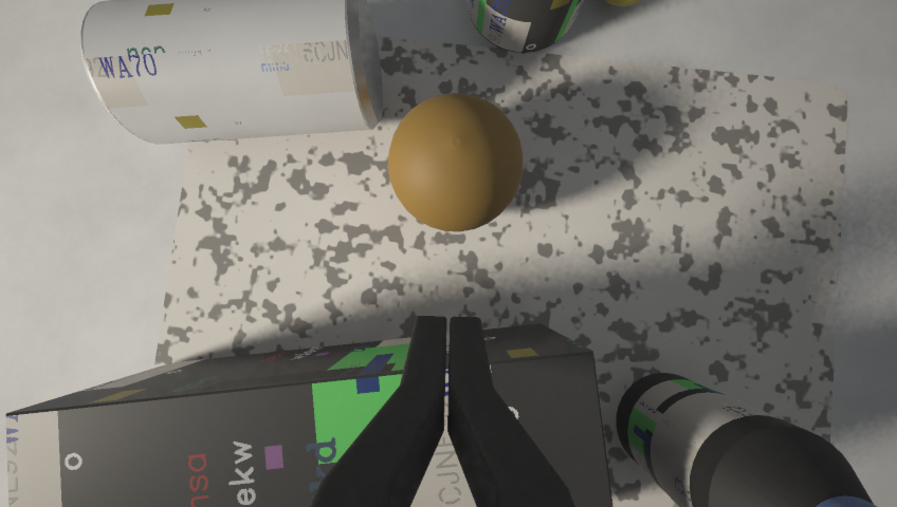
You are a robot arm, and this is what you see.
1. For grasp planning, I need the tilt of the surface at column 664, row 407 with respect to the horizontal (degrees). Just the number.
90
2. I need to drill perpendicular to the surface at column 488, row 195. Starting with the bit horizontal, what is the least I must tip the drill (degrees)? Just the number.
41
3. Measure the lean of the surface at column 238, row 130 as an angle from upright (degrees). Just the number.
4
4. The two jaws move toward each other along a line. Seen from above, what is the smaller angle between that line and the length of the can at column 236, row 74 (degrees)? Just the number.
5
